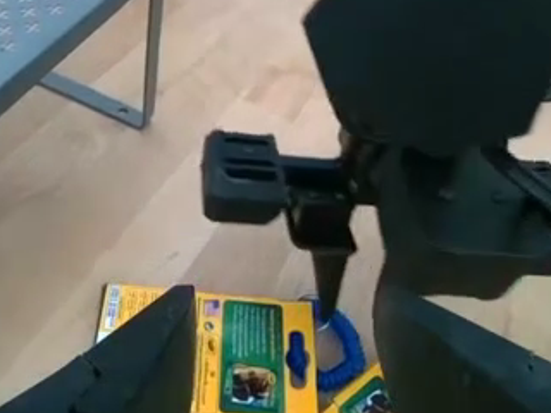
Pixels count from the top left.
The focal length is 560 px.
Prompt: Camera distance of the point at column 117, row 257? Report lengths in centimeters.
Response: The estimated depth of the point at column 117, row 257 from the camera is 32.4 centimetres.

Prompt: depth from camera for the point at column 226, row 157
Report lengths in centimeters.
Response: The camera's distance to the point at column 226, row 157 comes out to 24.0 centimetres.

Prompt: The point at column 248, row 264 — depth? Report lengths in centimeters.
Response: The camera's distance to the point at column 248, row 264 comes out to 34.3 centimetres.

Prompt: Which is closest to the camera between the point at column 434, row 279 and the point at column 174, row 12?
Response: Between the point at column 434, row 279 and the point at column 174, row 12, the one closer to the camera is the point at column 434, row 279.

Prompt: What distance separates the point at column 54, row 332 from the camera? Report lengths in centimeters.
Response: From where the picture was taken, the point at column 54, row 332 is about 28.7 centimetres away.

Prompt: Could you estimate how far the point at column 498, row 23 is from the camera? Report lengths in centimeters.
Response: The z-distance from the camera to the point at column 498, row 23 is 13.8 centimetres.

